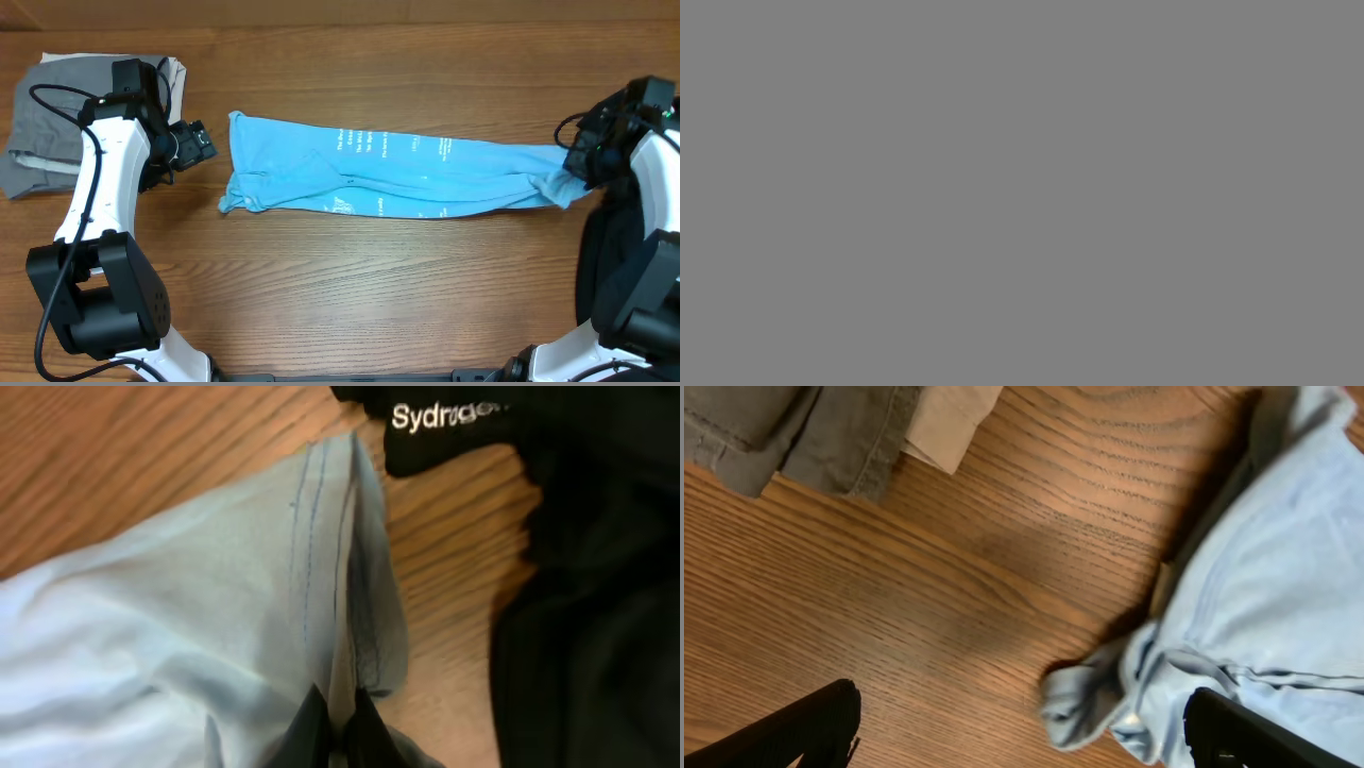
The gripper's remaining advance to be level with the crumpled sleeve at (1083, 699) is 0.086 m.
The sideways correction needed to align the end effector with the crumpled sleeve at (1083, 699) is 0.036 m to the right.
